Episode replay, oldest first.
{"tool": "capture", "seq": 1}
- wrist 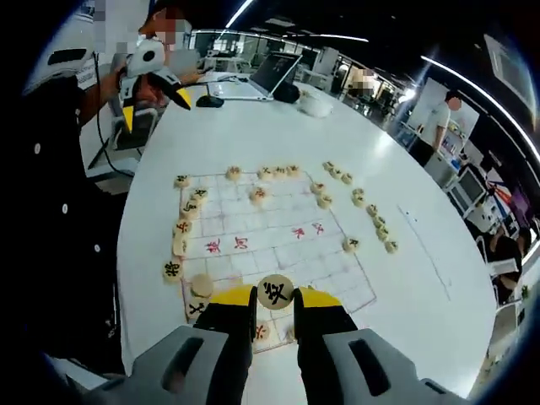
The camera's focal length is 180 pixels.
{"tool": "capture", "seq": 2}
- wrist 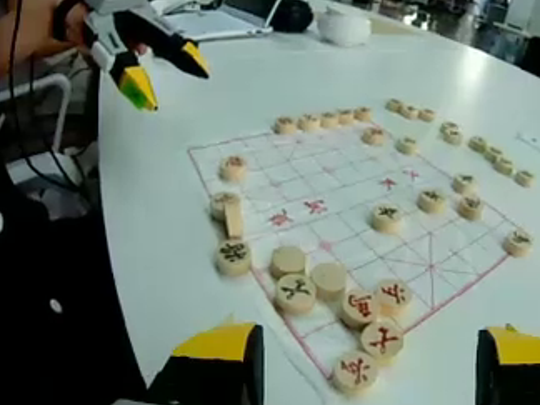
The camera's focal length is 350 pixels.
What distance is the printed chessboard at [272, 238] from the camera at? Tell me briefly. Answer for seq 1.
246 millimeters, roughly.
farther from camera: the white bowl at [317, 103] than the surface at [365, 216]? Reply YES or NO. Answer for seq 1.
YES
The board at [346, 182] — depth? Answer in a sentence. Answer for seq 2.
It's 342 millimeters away.
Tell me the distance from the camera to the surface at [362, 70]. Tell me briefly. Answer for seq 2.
Looks like 639 millimeters.
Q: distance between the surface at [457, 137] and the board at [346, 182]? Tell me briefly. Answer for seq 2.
Best guess: 196 millimeters.
